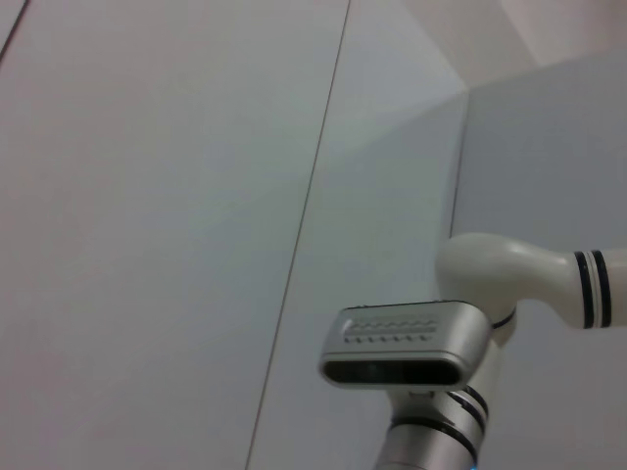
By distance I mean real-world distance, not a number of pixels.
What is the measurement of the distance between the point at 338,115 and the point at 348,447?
0.463 m

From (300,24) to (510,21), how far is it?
2.409 feet

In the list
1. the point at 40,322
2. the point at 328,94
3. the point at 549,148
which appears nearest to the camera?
the point at 40,322

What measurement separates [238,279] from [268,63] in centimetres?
27.9

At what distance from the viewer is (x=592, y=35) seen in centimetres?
175.7

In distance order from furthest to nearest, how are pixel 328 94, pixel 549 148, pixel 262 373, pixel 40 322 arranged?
pixel 549 148, pixel 328 94, pixel 262 373, pixel 40 322

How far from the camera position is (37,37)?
53.3 centimetres

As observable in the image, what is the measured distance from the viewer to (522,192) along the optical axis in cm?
102.6

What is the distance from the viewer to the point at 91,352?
54.2 centimetres

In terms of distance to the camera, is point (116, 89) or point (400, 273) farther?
point (400, 273)

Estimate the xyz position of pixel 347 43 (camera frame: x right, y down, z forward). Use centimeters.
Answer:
(5.9, -28.7, 88.4)

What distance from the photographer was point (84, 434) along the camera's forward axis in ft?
1.743

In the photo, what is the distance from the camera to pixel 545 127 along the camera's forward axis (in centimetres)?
104.6

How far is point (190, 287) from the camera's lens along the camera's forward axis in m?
0.633

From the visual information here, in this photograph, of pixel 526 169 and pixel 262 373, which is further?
pixel 526 169

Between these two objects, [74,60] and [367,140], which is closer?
[74,60]

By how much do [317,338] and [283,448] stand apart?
0.143m

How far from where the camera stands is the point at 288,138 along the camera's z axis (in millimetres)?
771

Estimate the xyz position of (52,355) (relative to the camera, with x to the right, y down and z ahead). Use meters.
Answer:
(-0.218, 0.101, 0.515)

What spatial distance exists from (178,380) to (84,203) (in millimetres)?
201

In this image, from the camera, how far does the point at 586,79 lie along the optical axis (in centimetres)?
103.6

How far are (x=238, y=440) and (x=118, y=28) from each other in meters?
0.450

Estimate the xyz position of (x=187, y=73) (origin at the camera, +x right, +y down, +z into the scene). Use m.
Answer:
(-0.130, -0.179, 0.654)
